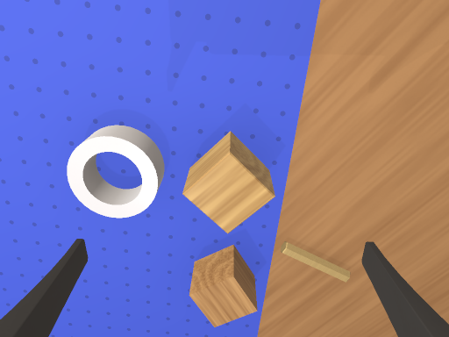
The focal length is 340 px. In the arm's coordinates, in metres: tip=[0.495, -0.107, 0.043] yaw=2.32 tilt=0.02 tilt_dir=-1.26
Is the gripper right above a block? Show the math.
Block: at (229, 183)
Going straight down, the gripper lands at: (227, 183)
Gap right in the image ~ 0.000 m
Gap up in the image ~ 0.000 m
Image right, in the arm's axes = (cos(yaw), sin(yaw)) = (cos(2.32), sin(2.32)) = (-0.681, 0.732)
Image up, in the arm's axes = (-sin(yaw), cos(yaw)) = (-0.732, -0.681)
Move = gap right * image right + gap up * image up = 0.000 * (-0.681, 0.732) + 0.000 * (-0.732, -0.681) = (0.000, 0.000) m
New position = tip + move = (0.495, -0.107) + (0.000, 0.000) = (0.495, -0.107) m
Distance to move = sqrt(0.000**2 + 0.000**2) = 0.000 m
Lined up (within 0.02 m)? 0.000 < 0.02, so yes
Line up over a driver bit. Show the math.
Driver bit: at (315, 261)
Going straight down, the gripper lands at: (227, 183)
Gap right in the image ~ 0.056 m
Gap up in the image ~ -0.069 m
Image right, in the arm's axes = (cos(yaw), sin(yaw)) = (cos(2.32), sin(2.32)) = (-0.681, 0.732)
Image up, in the arm's axes = (-sin(yaw), cos(yaw)) = (-0.732, -0.681)
Move = gap right * image right + gap up * image up = 0.056 * (-0.681, 0.732) + (-0.069) * (-0.732, -0.681) = (0.012, 0.088) m
New position = tip + move = (0.495, -0.107) + (0.012, 0.088) = (0.507, -0.019) m
Distance to move = sqrt(0.012**2 + 0.088**2) = 0.089 m
Already lined up (within 0.02 m)? 0.089 >= 0.02, so no
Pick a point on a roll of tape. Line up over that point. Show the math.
Roll of tape: at (103, 190)
Going straight down, the gripper lands at: (227, 183)
Gap right in the image ~ -0.073 m
Gap up in the image ~ -0.018 m
Image right, in the arm's axes = (cos(yaw), sin(yaw)) = (cos(2.32), sin(2.32)) = (-0.681, 0.732)
Image up, in the arm's axes = (-sin(yaw), cos(yaw)) = (-0.732, -0.681)
Move = gap right * image right + gap up * image up = -0.073 * (-0.681, 0.732) + (-0.018) * (-0.732, -0.681) = (0.063, -0.041) m
New position = tip + move = (0.495, -0.107) + (0.063, -0.041) = (0.558, -0.148) m
Distance to move = sqrt(0.063**2 + (-0.041)**2) = 0.075 m
Already lined up (within 0.02 m)? 0.075 >= 0.02, so no
